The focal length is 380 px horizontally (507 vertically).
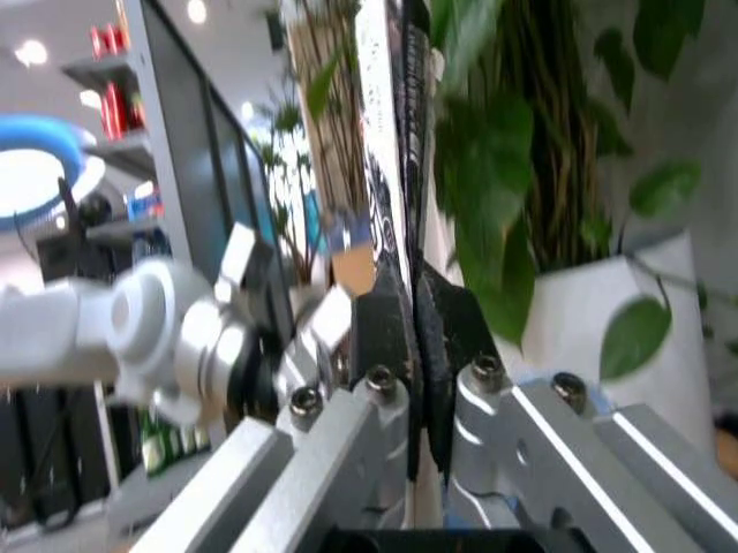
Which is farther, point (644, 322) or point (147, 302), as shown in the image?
point (644, 322)

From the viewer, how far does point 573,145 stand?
0.59 m

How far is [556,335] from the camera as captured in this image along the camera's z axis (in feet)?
2.01

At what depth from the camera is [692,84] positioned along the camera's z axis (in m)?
0.78

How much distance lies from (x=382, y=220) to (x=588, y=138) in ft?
1.96

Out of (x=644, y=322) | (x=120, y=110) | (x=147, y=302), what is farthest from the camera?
(x=120, y=110)

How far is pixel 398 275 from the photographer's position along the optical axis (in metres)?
0.13

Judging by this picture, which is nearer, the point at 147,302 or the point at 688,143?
the point at 147,302

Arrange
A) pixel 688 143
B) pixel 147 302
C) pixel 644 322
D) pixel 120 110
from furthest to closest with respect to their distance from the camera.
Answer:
pixel 120 110, pixel 688 143, pixel 644 322, pixel 147 302

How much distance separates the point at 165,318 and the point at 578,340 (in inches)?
23.02

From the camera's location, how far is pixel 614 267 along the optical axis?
0.56 meters

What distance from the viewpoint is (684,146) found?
812mm

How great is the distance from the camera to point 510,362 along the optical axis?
26.06 inches

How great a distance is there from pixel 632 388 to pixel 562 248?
190mm

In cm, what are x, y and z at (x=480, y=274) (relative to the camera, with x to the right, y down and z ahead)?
(17.7, -0.6, 58.6)

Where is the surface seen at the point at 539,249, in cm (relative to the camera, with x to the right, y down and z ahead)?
(27.2, -3.7, 59.2)

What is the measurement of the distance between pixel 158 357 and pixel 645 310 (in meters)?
0.53

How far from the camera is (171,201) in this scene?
3.805ft

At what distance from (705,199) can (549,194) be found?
0.48 metres

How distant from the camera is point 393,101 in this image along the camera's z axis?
0.14 m

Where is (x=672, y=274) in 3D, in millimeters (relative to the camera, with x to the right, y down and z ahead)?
(471, -7, 572)

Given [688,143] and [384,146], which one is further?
[688,143]

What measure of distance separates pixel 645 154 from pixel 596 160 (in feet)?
1.29
